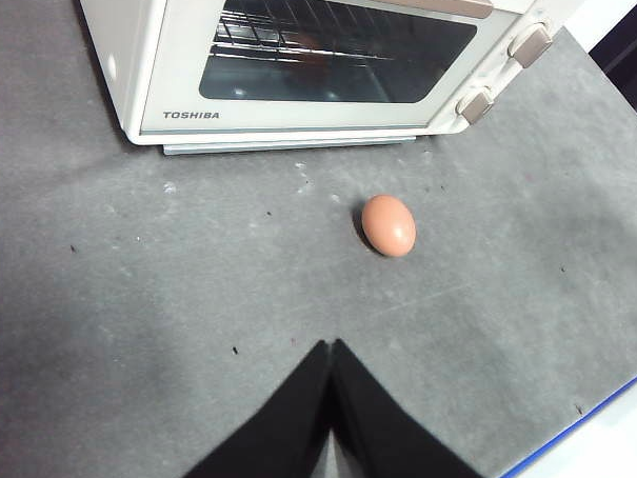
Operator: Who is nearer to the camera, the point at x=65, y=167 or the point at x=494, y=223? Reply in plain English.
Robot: The nearer one is the point at x=65, y=167.
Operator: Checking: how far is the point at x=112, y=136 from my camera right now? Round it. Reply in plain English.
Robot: 38 cm or so.
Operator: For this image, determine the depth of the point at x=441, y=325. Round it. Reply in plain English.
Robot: The camera is 42 cm from the point at x=441, y=325.
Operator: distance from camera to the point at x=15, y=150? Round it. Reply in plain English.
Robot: The depth is 34 cm.
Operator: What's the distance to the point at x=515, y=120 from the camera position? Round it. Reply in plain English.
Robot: It's roughly 68 cm from the lens.
